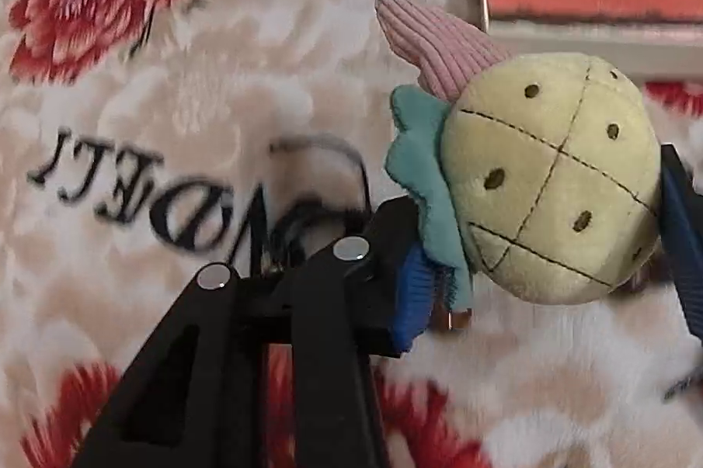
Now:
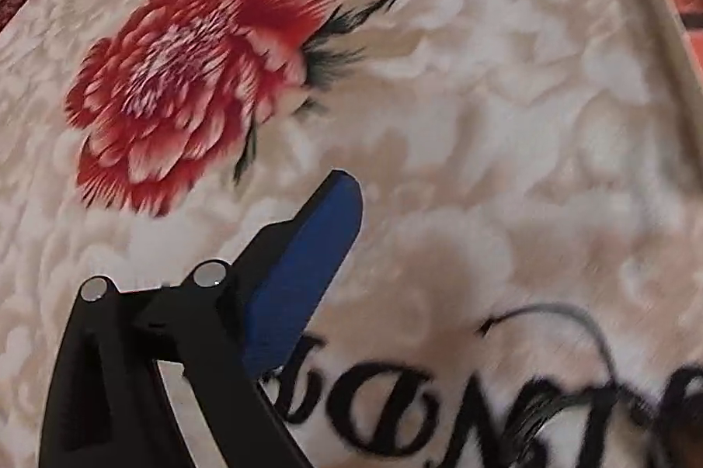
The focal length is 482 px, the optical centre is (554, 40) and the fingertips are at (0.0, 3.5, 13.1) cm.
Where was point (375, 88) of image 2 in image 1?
out of view
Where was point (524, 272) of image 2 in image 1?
[318, 118]
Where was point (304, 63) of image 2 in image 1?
out of view
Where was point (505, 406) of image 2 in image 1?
[278, 215]
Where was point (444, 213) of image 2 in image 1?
[272, 75]
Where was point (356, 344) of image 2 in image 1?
[184, 165]
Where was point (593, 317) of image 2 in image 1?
[361, 154]
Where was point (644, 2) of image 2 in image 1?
out of view
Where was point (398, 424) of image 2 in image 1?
[199, 227]
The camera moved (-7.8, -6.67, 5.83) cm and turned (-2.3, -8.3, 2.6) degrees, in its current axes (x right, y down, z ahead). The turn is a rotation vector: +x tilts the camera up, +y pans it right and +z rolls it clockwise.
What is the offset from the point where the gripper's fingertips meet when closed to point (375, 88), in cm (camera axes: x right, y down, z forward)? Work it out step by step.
Match in image 1: out of view, so can't triangulate
Depth ~ 27.1 cm
Right of the camera ~ -10.7 cm
Down from the camera ~ 2.9 cm
From the fingertips = (right, down, depth) - fingertips = (-10.7, 2.9, 27.1) - (0.0, 3.5, 13.1) = (-10.7, -0.6, 14.0) cm
Between the fingers? no
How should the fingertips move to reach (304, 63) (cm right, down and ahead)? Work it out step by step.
Match in image 1: out of view, so can't triangulate
Depth ~ 28.3 cm
Right of the camera ~ -16.3 cm
Down from the camera ~ 1.5 cm
From the fingertips = (right, down, depth) - fingertips = (-16.3, 1.5, 28.3) - (0.0, 3.5, 13.1) = (-16.3, -2.0, 15.2) cm
Between the fingers? no
